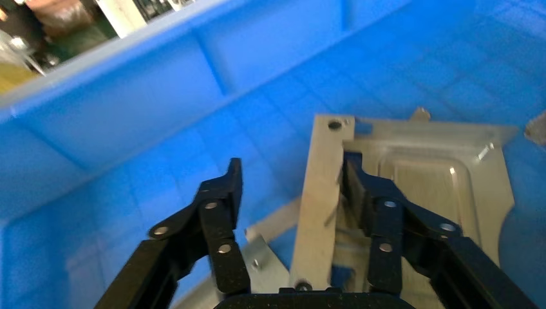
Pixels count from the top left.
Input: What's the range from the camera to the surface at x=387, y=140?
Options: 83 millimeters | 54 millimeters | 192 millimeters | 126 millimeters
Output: 192 millimeters
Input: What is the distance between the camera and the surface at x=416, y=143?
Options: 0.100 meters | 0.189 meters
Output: 0.189 meters
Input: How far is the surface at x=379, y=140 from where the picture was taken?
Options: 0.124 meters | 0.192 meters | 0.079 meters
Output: 0.192 meters
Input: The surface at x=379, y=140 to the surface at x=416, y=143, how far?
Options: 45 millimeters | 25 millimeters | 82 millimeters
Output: 25 millimeters
